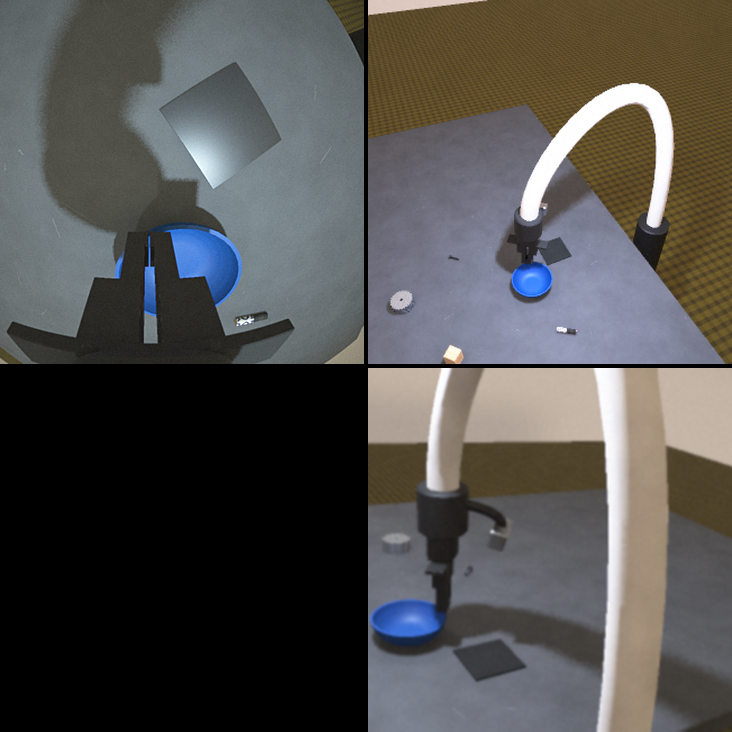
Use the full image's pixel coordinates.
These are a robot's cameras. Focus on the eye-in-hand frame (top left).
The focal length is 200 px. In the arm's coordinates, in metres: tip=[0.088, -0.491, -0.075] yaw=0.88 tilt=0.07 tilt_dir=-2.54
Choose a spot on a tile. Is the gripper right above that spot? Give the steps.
Tile: at (222, 123)
Spot straight below the gripper: (149, 236)
Offset right in the image ≈ 0.053 m
Offset up in the image ≈ 0.075 m
Image right, in the arm's axes = (cos(yaw), sin(yaw)) = (cos(0.88), sin(0.88)) = (0.637, 0.771)
Image up, in the arm's axes = (-sin(yaw), cos(yaw)) = (-0.771, 0.637)
Move = offset right × image right + offset up × image up = 0.053 × (0.637, 0.771) + 0.075 × (-0.771, 0.637) = (-0.024, 0.089) m
Target = tip + move = (0.088, -0.491) + (-0.024, 0.089) = (0.064, -0.402) m
Distance to move = √((-0.024)² + 0.089²) = 0.092 m
Lined up (within 0.02 m)? 0.092 ≥ 0.02, so no
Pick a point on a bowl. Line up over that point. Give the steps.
Bowl: at (196, 261)
Spot straight below the gripper: (149, 236)
Offset right in the image ≈ 0.041 m
Offset up in the image ≈ -0.043 m
Image right, in the arm's axes = (cos(yaw), sin(yaw)) = (cos(0.88), sin(0.88)) = (0.637, 0.771)
Image up, in the arm's axes = (-sin(yaw), cos(yaw)) = (-0.771, 0.637)
Move = offset right × image right + offset up × image up = 0.041 × (0.637, 0.771) + (-0.043) × (-0.771, 0.637) = (0.059, 0.004) m
Target = tip + move = (0.088, -0.491) + (0.059, 0.004) = (0.147, -0.487) m
Distance to move = √(0.059² + 0.004²) = 0.059 m
Lined up before moving (within 0.02 m)? 0.059 ≥ 0.02, so no
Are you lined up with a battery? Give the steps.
Battery: at (251, 319)
Spot straight below the gripper: (149, 236)
Offset right in the image ≈ 0.123 m
Offset up in the image ≈ -0.142 m
Image right, in the arm's axes = (cos(yaw), sin(yaw)) = (cos(0.88), sin(0.88)) = (0.637, 0.771)
Image up, in the arm's axes = (-sin(yaw), cos(yaw)) = (-0.771, 0.637)
Move = offset right × image right + offset up × image up = 0.123 × (0.637, 0.771) + (-0.142) × (-0.771, 0.637) = (0.188, 0.004) m
Target = tip + move = (0.088, -0.491) + (0.188, 0.004) = (0.276, -0.487) m
Distance to move = √(0.188² + 0.004²) = 0.188 m
Lined up (within 0.02 m)? 0.188 ≥ 0.02, so no
